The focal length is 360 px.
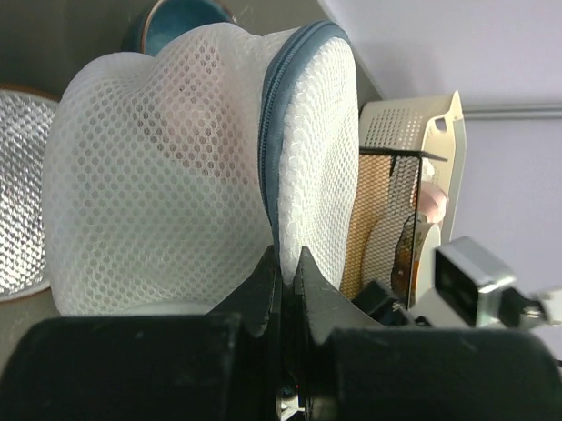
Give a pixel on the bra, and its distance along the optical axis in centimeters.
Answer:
[178, 157], 13.1 centimeters

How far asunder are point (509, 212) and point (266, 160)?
0.91m

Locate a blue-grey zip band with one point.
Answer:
[269,126]

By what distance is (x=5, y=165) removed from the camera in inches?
10.21

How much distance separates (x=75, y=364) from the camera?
0.103 feet

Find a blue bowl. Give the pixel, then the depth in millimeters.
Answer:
(178, 12), 331 millimeters

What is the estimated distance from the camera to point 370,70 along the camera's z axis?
2.719 feet

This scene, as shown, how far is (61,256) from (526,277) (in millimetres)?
923

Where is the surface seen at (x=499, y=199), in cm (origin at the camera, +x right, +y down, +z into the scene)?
(53.3, -2.7, 84.8)

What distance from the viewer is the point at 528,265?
78.9 centimetres

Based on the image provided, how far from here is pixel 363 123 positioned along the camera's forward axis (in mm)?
773

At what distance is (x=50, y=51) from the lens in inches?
11.30

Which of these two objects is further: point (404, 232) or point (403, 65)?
point (403, 65)

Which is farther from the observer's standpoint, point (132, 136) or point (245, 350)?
point (132, 136)

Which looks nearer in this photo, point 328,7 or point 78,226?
point 78,226

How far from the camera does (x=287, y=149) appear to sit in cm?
10.6

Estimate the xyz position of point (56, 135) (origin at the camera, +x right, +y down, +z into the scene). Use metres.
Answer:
(-0.081, -0.027, 0.129)

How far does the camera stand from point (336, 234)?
7.01 inches

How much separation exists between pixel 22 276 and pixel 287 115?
28.3 cm

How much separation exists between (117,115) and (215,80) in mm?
39
